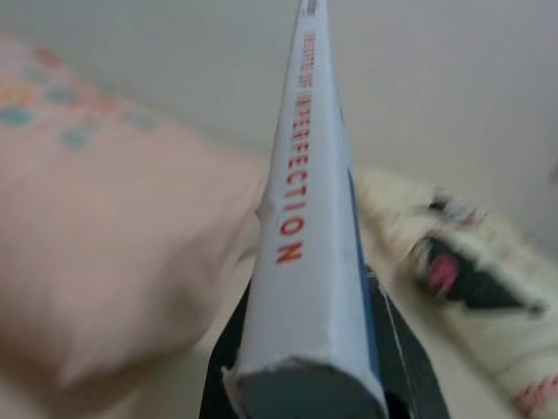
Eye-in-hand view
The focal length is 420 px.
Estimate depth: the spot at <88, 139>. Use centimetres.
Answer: 37.9 centimetres.
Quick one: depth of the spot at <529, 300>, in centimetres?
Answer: 53.6 centimetres.
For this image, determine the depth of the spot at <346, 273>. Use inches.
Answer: 2.7 inches.
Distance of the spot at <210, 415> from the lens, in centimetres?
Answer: 7.1 centimetres.
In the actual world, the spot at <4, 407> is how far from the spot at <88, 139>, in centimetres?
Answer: 21.8 centimetres.
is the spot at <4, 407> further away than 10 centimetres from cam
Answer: Yes.
